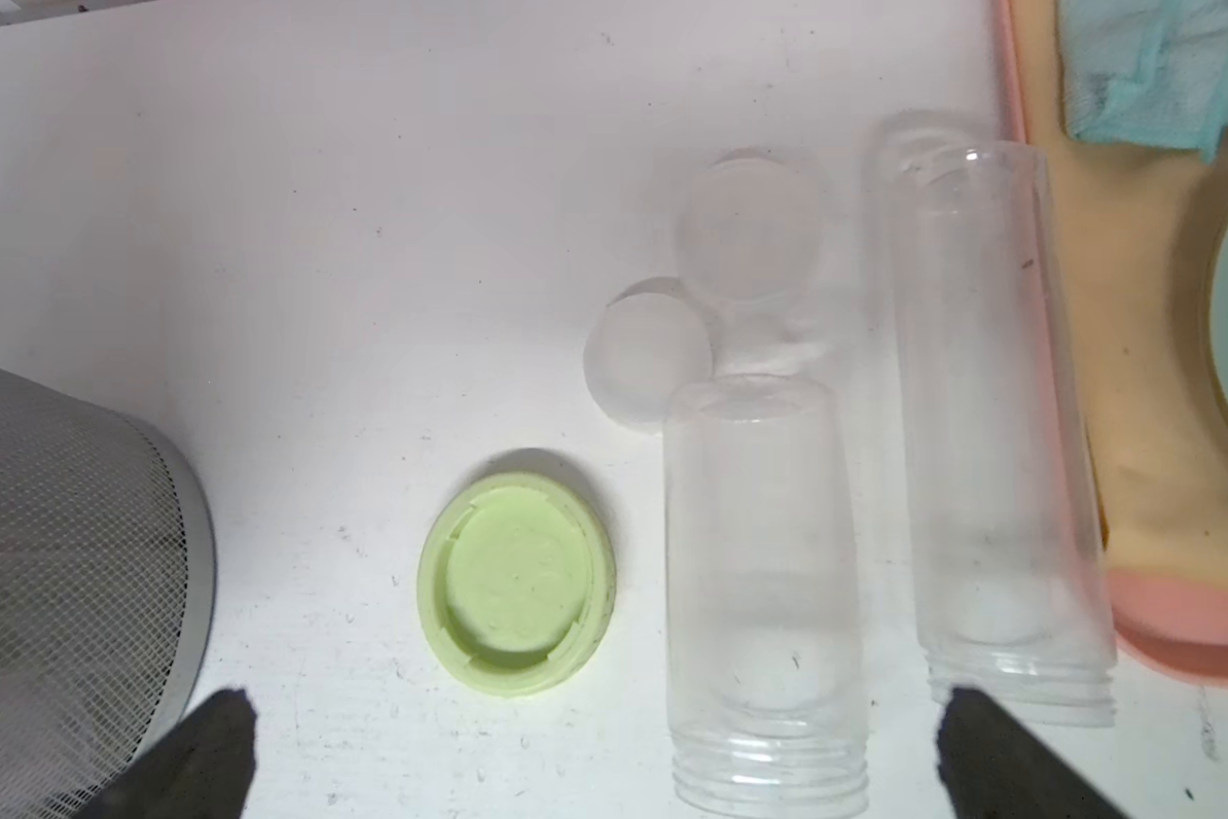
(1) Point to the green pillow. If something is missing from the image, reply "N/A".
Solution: N/A
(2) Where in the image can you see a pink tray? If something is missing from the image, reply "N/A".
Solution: column 1201, row 638
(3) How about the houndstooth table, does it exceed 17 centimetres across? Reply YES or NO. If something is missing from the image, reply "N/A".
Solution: N/A
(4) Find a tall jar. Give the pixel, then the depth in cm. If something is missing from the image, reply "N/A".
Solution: column 999, row 414, 27.0 centimetres
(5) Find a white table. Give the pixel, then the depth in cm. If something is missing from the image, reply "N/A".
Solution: column 294, row 167, 38.3 centimetres
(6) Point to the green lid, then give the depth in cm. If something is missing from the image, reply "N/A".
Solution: column 518, row 576, 28.4 centimetres
